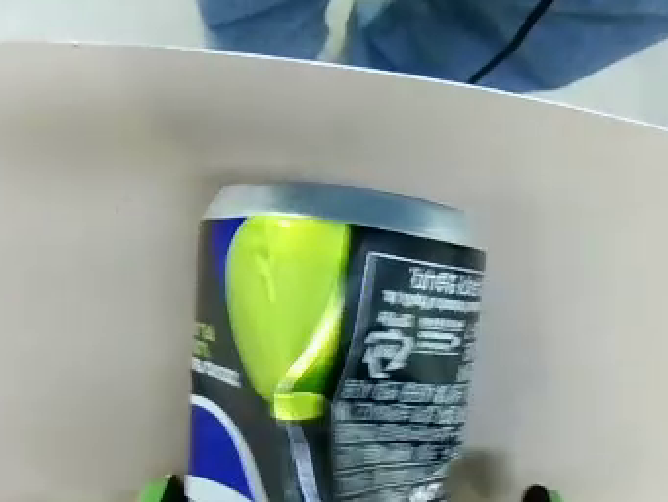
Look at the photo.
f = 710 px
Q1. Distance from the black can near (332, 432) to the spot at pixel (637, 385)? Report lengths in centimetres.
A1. Roughly 9.8 centimetres.

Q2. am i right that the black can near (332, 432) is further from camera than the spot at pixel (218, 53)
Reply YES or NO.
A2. NO.

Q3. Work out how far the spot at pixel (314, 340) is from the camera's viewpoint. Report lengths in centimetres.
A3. Roughly 10.1 centimetres.

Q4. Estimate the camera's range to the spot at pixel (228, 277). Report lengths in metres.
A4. Roughly 0.105 metres.

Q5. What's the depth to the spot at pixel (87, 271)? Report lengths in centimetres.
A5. Roughly 14.3 centimetres.

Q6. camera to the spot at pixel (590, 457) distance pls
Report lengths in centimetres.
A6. Roughly 16.1 centimetres.

